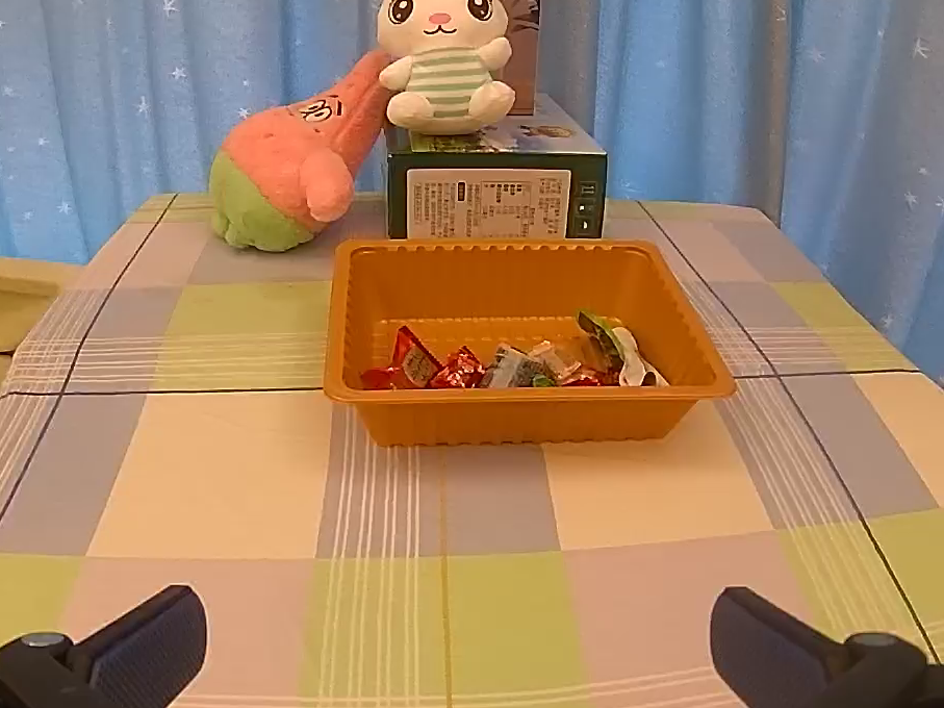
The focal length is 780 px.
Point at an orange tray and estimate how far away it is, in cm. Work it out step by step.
Location: (528, 424)
Endpoints: (327, 344), (710, 340)
Apparent size = √((710 - 327)² + (344 - 340)²) = 383 px
Actual size ≈ 27.5 cm
Distance = focal length · actual size / apparent size = 780 · 27.5 / 383 = 56.0 cm
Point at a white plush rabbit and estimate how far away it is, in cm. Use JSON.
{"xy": [444, 49], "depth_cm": 66.1}
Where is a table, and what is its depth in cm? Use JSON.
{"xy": [439, 517], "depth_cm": 48.5}
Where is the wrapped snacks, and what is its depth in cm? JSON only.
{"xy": [512, 367], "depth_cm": 57.8}
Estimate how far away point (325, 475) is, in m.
0.51
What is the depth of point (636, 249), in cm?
65.0
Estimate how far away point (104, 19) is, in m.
1.02
